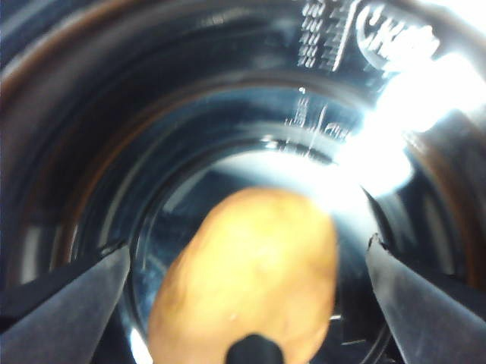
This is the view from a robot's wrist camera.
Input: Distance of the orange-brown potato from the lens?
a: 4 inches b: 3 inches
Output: a
